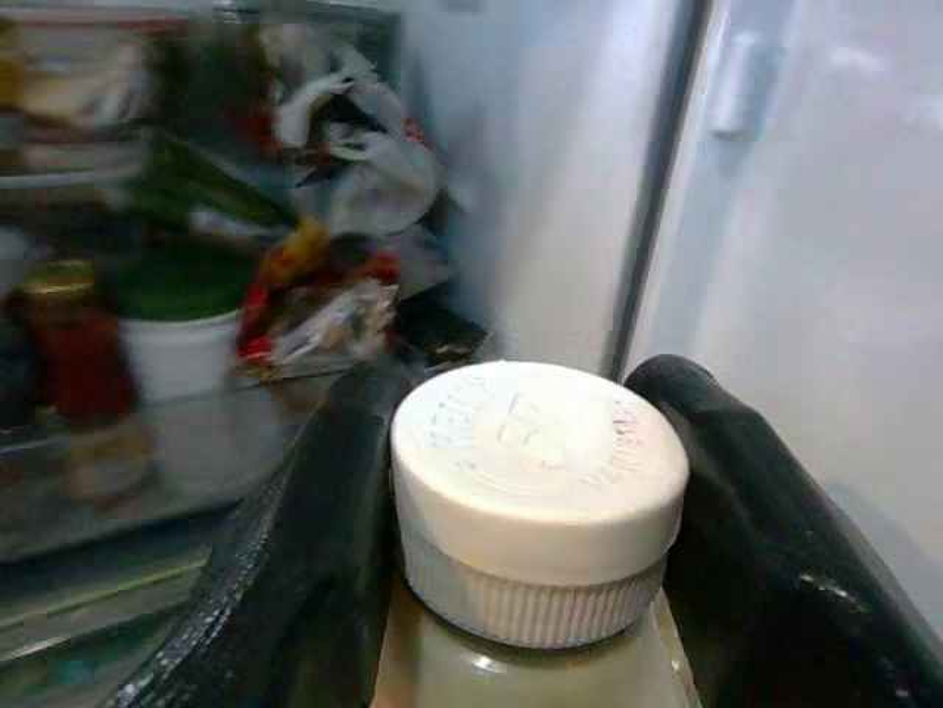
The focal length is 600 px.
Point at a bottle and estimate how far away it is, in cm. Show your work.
Pixel: (541, 478)
Endpoints: (401, 532), (670, 544)
Span in pixels = √((670 − 401)² + (544 − 532)²) = 269 px
Actual span ≈ 3.1 cm
Distance from the camera = focal length × actual span ÷ span in pixels = 600 × 3.1 ÷ 269 = 6.9 cm
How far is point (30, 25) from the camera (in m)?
0.371
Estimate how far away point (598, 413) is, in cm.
8.0
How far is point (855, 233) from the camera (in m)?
0.193
